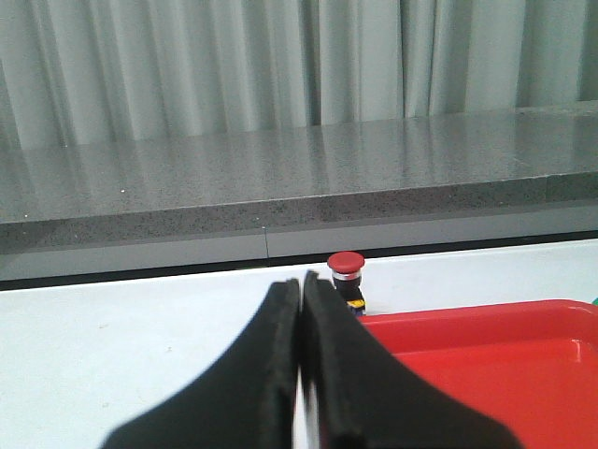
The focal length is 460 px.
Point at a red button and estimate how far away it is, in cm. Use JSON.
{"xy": [346, 262], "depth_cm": 46.9}
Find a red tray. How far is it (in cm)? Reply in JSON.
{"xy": [519, 362], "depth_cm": 41.4}
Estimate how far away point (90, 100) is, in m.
1.133
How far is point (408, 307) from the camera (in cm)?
51.8
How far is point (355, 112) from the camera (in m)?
1.179
